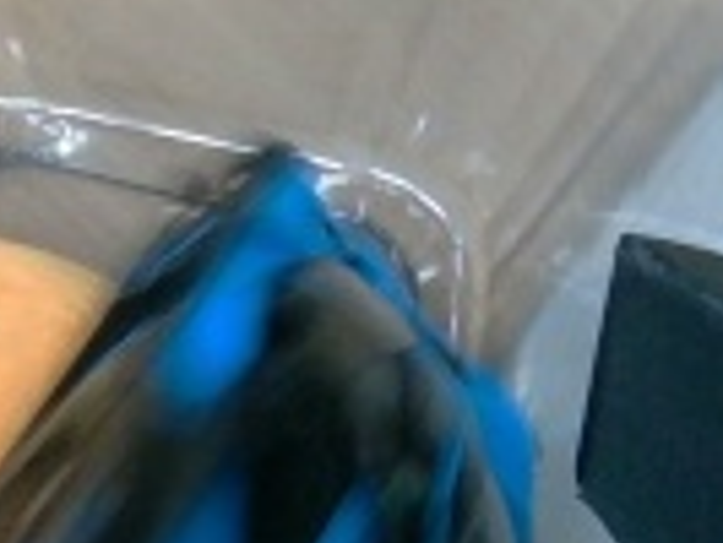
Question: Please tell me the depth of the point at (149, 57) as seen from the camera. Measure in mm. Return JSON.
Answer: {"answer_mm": 266}

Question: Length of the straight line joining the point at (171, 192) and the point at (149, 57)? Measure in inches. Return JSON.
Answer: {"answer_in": 1.4}

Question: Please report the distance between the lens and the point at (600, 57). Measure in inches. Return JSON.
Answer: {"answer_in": 11.0}

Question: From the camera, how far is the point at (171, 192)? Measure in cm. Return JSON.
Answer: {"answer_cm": 25.5}

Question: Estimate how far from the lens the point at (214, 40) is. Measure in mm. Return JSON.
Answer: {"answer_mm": 270}

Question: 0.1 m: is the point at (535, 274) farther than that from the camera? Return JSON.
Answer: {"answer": true}

